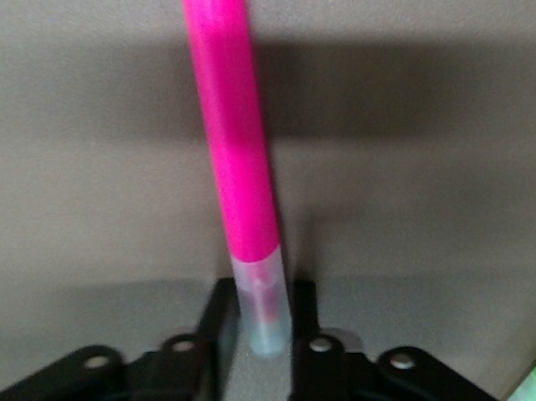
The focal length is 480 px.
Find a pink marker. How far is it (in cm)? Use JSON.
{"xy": [226, 88], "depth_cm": 12.5}
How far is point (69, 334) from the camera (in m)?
0.159
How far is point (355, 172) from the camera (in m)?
0.145
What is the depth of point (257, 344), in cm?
15.1
